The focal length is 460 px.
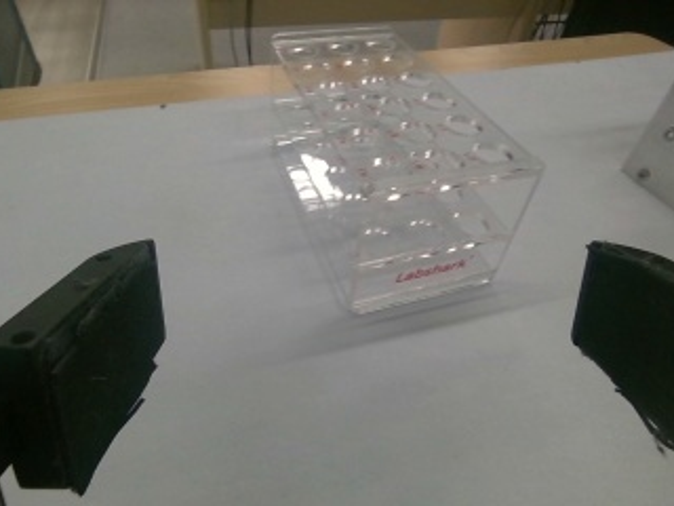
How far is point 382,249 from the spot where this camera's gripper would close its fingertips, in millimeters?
85

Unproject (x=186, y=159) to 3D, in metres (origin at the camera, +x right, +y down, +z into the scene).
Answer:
(-0.100, -0.062, 0.299)

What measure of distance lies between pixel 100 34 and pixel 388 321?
2553 millimetres

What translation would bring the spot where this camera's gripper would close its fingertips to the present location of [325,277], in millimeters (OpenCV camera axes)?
(-11, 5, 121)

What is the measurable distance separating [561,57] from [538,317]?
0.42m

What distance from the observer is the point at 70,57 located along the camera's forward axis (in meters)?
1.97

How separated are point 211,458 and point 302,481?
0.113ft

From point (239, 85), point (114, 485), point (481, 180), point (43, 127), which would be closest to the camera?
point (114, 485)

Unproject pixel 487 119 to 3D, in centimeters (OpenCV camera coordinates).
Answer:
(7.0, -6.2, 21.5)

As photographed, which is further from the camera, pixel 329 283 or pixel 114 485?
pixel 329 283

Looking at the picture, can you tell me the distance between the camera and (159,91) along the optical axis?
406 millimetres

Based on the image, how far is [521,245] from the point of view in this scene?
26.2cm

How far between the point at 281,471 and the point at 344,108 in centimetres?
15.9

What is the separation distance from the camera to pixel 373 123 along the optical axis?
0.21 meters

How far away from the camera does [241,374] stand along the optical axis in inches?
7.54

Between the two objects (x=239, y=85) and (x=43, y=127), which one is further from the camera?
(x=239, y=85)

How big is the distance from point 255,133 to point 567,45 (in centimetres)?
43.2

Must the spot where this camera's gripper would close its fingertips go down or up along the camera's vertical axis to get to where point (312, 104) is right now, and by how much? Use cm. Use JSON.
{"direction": "up", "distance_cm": 7.9}

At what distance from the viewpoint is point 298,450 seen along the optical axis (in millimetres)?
171

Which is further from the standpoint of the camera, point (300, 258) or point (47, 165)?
point (47, 165)

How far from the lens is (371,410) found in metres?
0.18

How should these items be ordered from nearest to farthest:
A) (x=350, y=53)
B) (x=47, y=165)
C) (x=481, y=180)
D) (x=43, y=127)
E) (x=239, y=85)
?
1. (x=481, y=180)
2. (x=350, y=53)
3. (x=47, y=165)
4. (x=43, y=127)
5. (x=239, y=85)

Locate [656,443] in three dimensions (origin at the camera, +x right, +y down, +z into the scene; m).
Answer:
(0.127, 0.076, 0.185)

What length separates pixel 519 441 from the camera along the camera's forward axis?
0.18 metres

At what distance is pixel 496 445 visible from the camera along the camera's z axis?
0.18 metres

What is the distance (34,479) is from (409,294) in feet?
0.58

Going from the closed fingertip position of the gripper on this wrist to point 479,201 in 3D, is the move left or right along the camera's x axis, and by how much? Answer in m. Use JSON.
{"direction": "right", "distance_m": 0.055}
